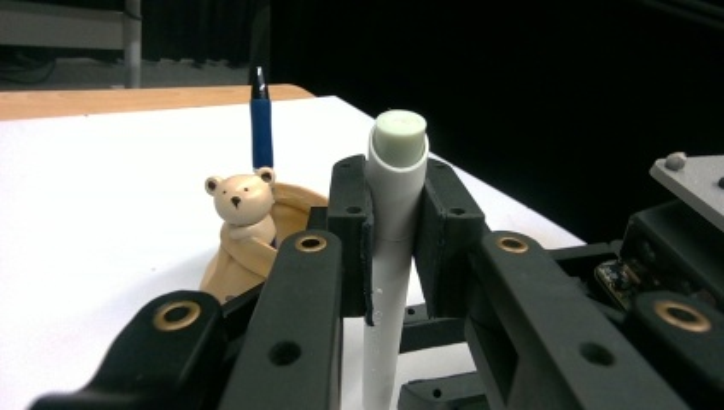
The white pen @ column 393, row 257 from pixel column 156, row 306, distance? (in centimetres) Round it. 6 cm
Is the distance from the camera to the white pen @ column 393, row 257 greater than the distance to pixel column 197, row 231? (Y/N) N
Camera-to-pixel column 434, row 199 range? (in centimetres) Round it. 9 cm
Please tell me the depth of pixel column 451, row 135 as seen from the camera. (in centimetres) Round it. 102 cm
